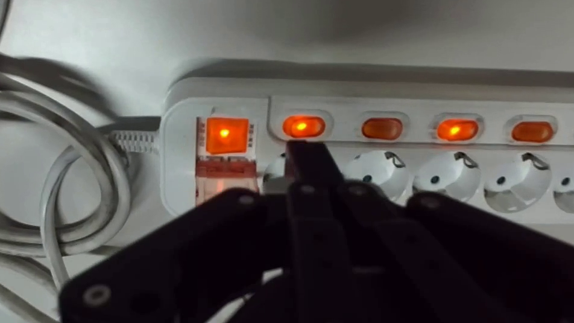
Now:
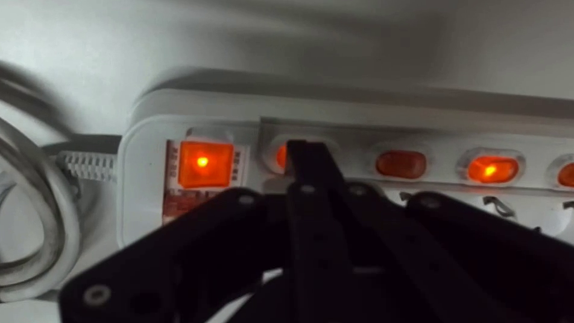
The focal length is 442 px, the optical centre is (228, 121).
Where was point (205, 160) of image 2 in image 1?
[226, 132]
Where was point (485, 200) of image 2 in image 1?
[456, 156]
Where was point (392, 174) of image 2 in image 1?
[375, 137]
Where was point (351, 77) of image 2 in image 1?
[342, 60]
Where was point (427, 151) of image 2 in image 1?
[403, 117]
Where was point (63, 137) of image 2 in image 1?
[110, 120]
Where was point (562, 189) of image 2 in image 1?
[516, 144]
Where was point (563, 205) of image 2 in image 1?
[522, 158]
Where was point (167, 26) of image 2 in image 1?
[191, 27]
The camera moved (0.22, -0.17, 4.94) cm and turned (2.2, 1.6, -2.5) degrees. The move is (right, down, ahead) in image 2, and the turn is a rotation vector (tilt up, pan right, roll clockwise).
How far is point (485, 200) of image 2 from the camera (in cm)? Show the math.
Same point in image 1: (456, 156)
Lens distortion: small
Without the rotation = (456, 156) rotated by (-2.2, -1.6, 2.5) degrees = (439, 182)
Disparity in x = 439 − 485 = -46 px
Pixels from centre = 439 − 228 = 211 px
Depth = (focal length × move right − pixels from centre × move ahead) ÷ disparity = (442 × 0.22 − 211 × 4.94) ÷ (-46) = (97.24 − 1042.34) ÷ (-46) = -945.1 ÷ (-46) = 20.5 cm
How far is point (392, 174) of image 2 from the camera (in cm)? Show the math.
Same point in image 1: (375, 137)
Lens distortion: small
Without the rotation = (375, 137) rotated by (-2.2, -1.6, 2.5) degrees = (361, 160)
Disparity in x = 361 − 392 = -31 px
Pixels from centre = 361 − 228 = 133 px
Depth = (focal length × move right − pixels from centre × move ahead) ÷ disparity = (442 × 0.22 − 133 × 4.94) ÷ (-31) = (97.24 − 657.02) ÷ (-31) = -559.78 ÷ (-31) = 18.1 cm
